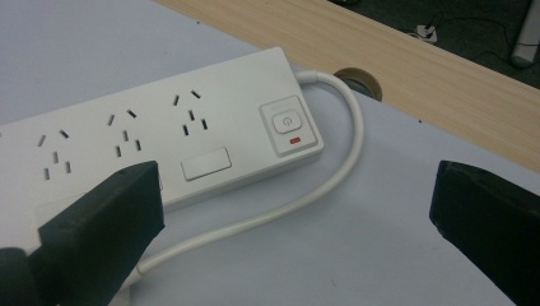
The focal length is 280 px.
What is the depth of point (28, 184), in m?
0.168
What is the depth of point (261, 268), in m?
0.176
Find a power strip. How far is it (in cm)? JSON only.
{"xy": [218, 121], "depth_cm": 18.3}
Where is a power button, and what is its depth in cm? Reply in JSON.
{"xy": [287, 121], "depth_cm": 18.2}
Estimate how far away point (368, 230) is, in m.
0.185
